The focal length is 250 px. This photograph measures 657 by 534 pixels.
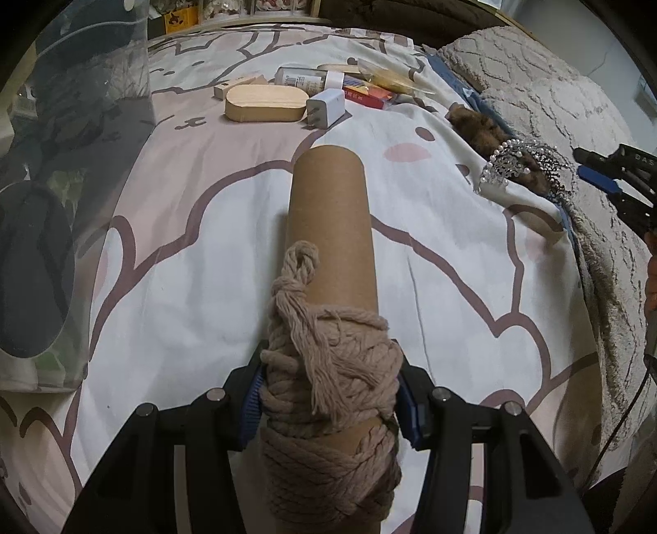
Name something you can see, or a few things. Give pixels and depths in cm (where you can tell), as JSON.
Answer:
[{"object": "silver pearl tiara", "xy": [520, 162], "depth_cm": 18.1}, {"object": "clear plastic bin", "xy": [62, 185]}, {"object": "bottle", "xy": [304, 78], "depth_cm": 21.7}, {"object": "cardboard tube", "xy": [331, 230], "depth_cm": 10.4}, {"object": "red card box", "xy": [368, 99], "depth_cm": 25.7}, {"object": "brown furry hairband", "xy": [478, 127], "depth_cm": 20.6}]

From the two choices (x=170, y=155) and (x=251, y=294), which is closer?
(x=251, y=294)

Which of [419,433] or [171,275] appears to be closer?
[419,433]

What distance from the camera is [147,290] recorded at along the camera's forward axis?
0.436 ft

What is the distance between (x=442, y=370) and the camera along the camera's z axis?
5.58 inches

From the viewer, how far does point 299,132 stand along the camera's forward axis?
214 millimetres

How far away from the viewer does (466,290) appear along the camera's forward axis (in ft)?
0.548

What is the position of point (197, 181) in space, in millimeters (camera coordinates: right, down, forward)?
(-104, -81, 173)

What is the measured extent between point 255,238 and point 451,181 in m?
0.183

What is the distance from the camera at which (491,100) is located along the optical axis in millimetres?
300

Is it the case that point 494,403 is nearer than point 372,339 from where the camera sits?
No

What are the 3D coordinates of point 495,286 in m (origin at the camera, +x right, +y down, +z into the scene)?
(0.139, 0.004, 0.173)

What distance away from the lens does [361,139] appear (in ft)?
0.720

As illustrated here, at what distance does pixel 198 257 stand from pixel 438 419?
6.10 inches

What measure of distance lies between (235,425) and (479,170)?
291mm

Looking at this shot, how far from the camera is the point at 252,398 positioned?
7.8cm

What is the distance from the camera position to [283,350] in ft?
0.284

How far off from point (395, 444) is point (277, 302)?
0.223 ft
